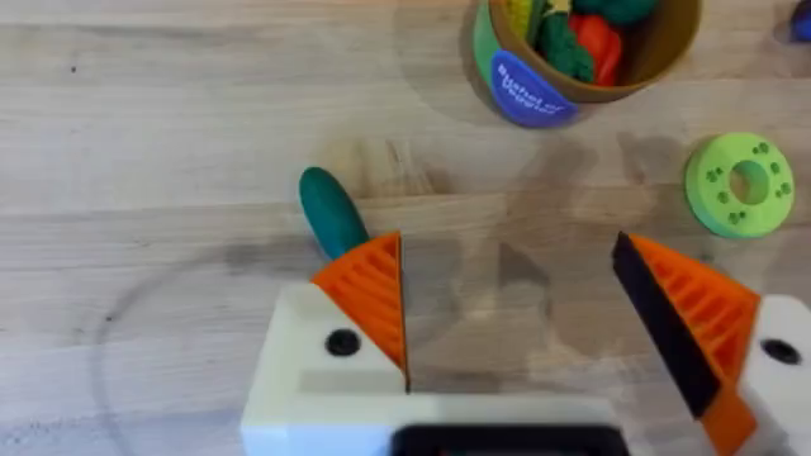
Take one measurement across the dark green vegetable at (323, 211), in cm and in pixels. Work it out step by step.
Real size ≈ 3.2 cm
Edges: (308, 219), (350, 199)
Size in the image = √((350 − 308)² + (219 − 199)²) = 47 px
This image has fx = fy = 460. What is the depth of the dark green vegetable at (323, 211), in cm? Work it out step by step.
Depth = focal length × real size ÷ size in the image = 460 × 3.2 ÷ 47 = 31.3 cm
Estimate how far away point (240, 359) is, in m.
0.323
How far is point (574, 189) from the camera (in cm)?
37.4
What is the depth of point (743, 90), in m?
0.409
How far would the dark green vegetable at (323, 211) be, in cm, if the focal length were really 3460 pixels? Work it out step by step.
Depth = focal length × real size ÷ size in the image = 3460 × 3.2 ÷ 47 = 235.6 cm
